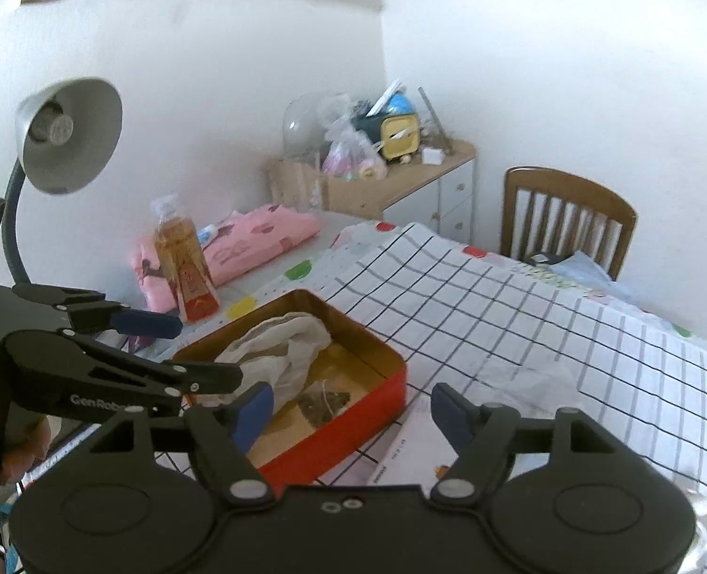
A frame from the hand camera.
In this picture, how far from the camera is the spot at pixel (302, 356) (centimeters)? Roughly 36.4 cm
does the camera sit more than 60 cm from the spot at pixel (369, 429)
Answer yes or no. No
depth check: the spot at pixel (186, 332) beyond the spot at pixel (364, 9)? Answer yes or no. No
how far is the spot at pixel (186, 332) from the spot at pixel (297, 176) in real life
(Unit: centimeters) Roughly 46.3 cm
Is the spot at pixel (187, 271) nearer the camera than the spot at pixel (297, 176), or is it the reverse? The spot at pixel (187, 271)
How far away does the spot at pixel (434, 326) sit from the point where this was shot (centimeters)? Roughly 43.2 cm
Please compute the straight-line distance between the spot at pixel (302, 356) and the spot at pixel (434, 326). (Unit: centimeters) Roughly 17.2 cm
